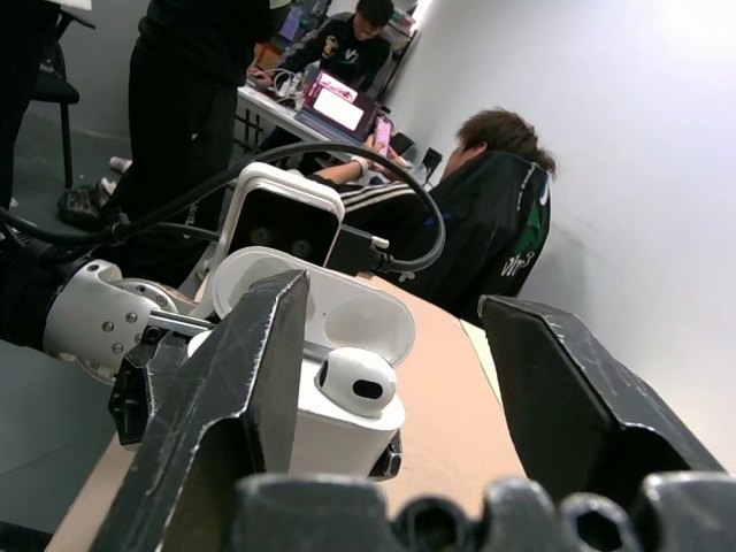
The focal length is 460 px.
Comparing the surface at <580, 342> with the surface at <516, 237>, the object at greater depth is the surface at <516, 237>.
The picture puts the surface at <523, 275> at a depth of 1.152 metres.
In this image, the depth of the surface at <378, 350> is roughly 0.169 metres.
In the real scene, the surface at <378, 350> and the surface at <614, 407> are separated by 0.112 metres, point to point.
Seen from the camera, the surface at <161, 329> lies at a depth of 0.172 metres.
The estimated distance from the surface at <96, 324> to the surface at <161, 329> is 0.099 metres.
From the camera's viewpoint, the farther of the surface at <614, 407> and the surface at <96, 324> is the surface at <96, 324>.
